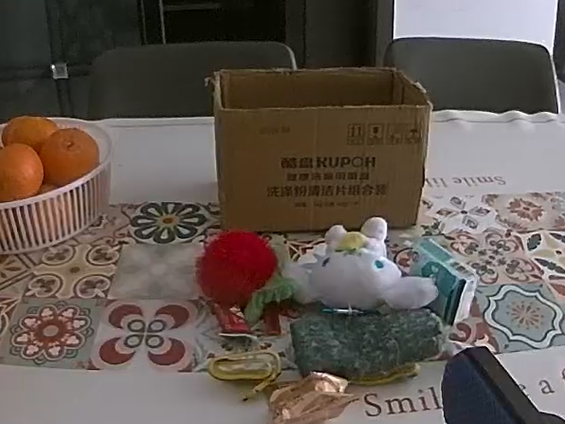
If the length of the green patterned cloth pouch is found by multiplying the length of the open cardboard box near <323, 149> by some factor, would a factor smaller than 1 be wrong?
Answer: No.
Which way in the image should the white plush toy be dragged so it ends up nearer the red knitted strawberry near <234, 266>, right or left?
Answer: Left.
When grasped by the same hand, would the green patterned cloth pouch stick out less far from the fingers than the open cardboard box near <323, 149>?
Answer: Yes.
Reading the photo as a north-up map, which of the red knitted strawberry near <234, 266> or the green patterned cloth pouch would you reach first when walking in from its northern edge?
Answer: The red knitted strawberry.
